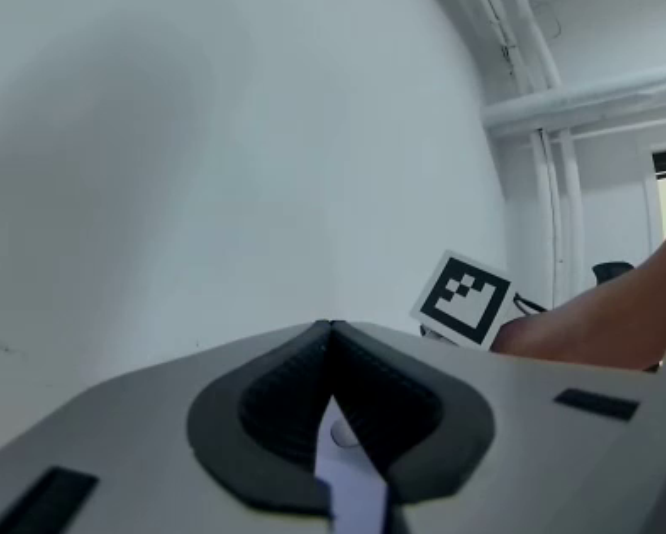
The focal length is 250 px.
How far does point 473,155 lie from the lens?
1.06m

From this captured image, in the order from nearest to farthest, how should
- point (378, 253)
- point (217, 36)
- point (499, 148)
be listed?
point (217, 36), point (378, 253), point (499, 148)

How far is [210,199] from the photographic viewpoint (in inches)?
11.87

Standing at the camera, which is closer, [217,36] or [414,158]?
[217,36]

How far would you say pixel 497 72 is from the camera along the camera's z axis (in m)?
1.24

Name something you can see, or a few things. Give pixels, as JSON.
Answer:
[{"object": "notebook", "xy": [351, 494]}]

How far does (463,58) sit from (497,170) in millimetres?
749

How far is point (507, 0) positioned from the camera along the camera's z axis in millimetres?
798

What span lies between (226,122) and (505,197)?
1.87 meters

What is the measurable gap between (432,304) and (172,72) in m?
0.40

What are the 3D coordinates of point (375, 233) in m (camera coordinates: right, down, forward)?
(0.092, -0.072, 0.551)

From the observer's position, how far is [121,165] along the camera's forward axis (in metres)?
0.22

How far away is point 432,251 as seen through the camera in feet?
2.49

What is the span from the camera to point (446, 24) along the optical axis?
2.945 ft

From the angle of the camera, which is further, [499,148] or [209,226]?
[499,148]

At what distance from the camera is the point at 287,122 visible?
1.197 ft

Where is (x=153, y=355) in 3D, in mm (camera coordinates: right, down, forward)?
(-207, 115, 271)

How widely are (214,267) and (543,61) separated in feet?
5.94
